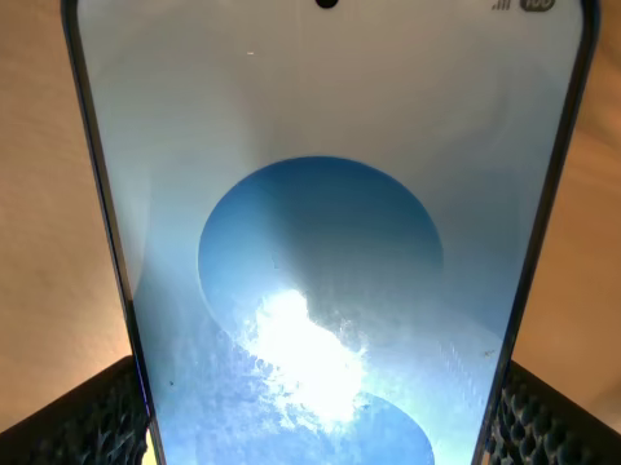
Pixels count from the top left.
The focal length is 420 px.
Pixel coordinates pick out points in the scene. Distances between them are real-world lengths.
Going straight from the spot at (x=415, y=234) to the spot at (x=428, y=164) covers 1.2 centimetres.
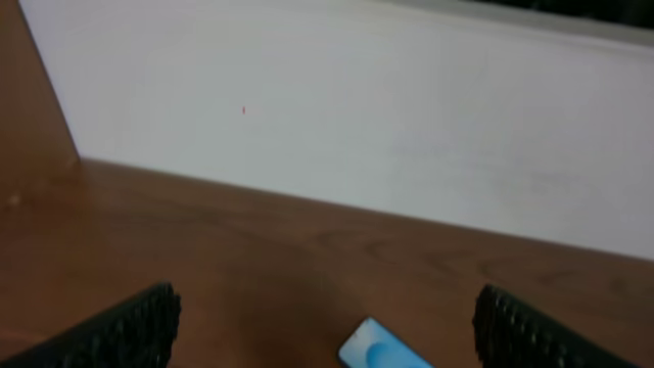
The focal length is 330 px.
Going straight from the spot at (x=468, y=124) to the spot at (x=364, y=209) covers 24.6 centimetres.
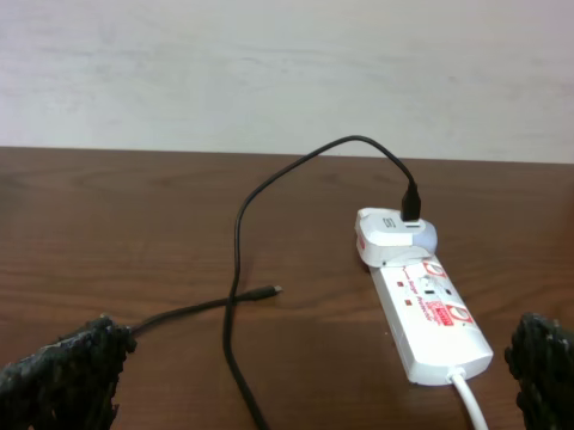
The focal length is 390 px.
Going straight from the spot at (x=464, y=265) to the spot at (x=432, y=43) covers 33.6 centimetres.
